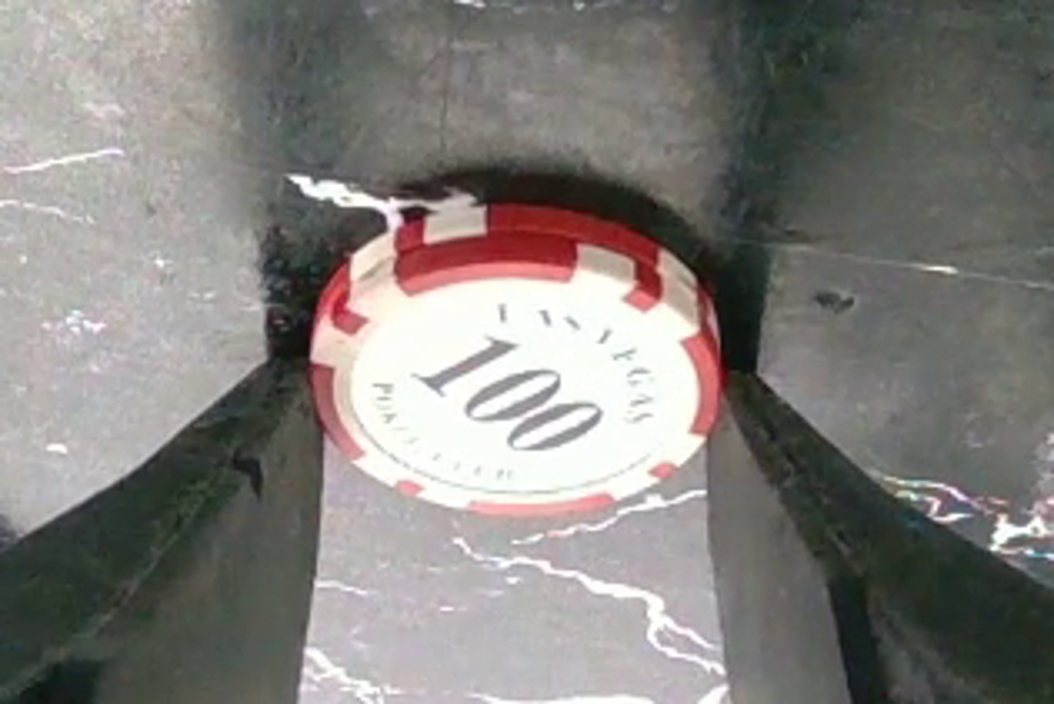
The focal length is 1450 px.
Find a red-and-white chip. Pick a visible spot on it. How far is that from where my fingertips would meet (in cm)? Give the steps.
Where the fingertips would meet: pixel (510, 395), depth ≈ 14.9 cm
Red-and-white chip: pixel (515, 325), depth ≈ 13.2 cm
Ahead = object depth - fingertip depth = 13.2 - 14.9 = -1.7 cm
Right of the fingertips ≈ 0.1 cm
Down from the fingertips ≈ -0.8 cm
Total distance = sqrt(ahead^2 + right^2 + down^2) = sqrt((-1.7)^2 + 0.1^2 + (-0.8)^2) = 1.9 cm
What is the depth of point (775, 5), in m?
0.114
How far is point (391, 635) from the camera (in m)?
0.186
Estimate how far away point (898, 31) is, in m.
0.116
